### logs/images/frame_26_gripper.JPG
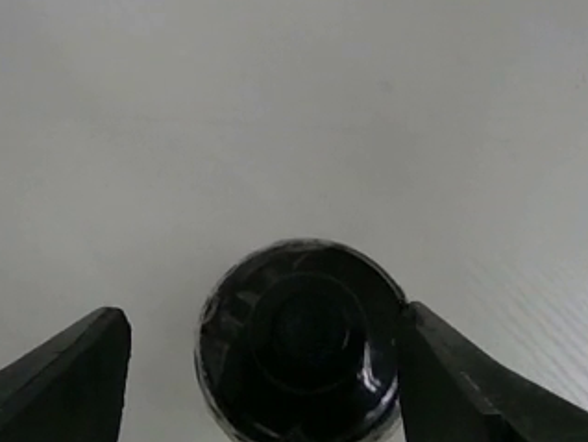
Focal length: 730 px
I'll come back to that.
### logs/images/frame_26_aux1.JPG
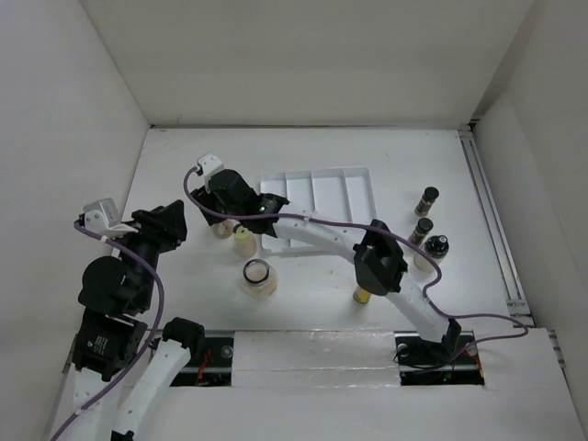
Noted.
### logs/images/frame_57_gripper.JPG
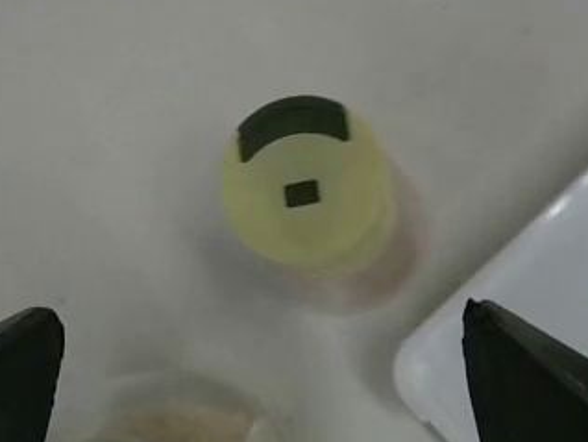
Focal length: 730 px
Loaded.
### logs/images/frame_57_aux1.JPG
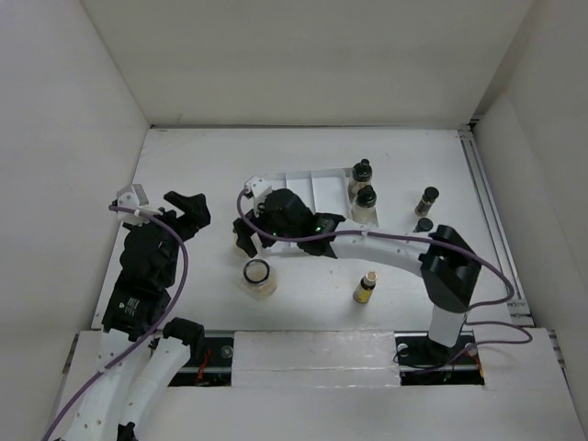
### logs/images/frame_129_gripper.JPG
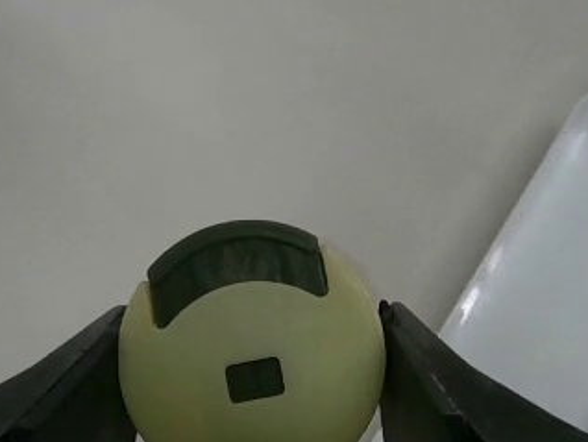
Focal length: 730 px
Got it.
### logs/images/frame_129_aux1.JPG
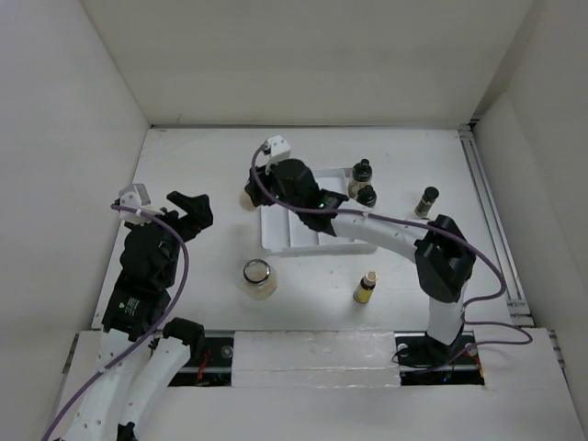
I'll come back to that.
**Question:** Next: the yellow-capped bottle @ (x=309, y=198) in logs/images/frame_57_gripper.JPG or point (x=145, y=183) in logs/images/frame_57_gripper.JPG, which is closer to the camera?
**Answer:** the yellow-capped bottle @ (x=309, y=198) in logs/images/frame_57_gripper.JPG

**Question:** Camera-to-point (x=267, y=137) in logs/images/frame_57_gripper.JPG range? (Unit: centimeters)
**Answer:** 19.7 cm

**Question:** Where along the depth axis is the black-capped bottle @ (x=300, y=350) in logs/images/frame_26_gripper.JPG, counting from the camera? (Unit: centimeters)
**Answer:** 16.2 cm

